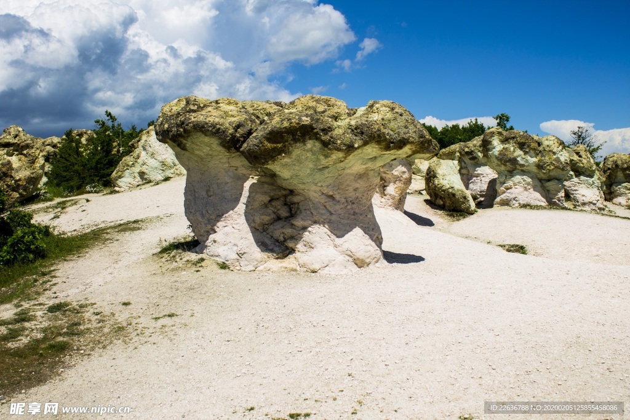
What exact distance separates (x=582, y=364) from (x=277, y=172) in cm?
633

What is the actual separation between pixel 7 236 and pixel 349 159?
28.4 ft

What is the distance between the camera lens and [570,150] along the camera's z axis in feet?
66.6

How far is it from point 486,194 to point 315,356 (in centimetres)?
1722

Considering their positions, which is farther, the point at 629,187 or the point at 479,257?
the point at 629,187

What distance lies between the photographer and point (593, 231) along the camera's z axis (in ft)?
45.3

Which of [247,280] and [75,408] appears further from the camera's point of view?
[247,280]

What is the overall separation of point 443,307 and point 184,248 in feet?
22.0

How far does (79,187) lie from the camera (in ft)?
74.3

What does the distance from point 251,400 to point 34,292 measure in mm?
5994

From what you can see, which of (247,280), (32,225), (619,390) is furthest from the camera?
(32,225)

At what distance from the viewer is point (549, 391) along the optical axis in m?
4.82

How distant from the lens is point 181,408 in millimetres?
4883

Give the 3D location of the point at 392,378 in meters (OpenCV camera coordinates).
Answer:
(0.93, 2.03, 5.19)

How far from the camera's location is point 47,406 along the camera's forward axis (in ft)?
16.4

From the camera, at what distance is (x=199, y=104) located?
9.20 m

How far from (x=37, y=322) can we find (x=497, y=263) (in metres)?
9.10

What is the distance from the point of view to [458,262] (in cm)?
990

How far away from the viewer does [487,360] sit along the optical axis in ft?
17.7

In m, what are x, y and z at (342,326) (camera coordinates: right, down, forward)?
(0.42, 1.77, 6.54)

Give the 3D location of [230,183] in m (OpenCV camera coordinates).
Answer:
(-1.96, -0.61, 9.99)

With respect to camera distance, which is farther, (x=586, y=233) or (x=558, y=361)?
(x=586, y=233)

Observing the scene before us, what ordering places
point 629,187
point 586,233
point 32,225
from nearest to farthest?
point 32,225, point 586,233, point 629,187
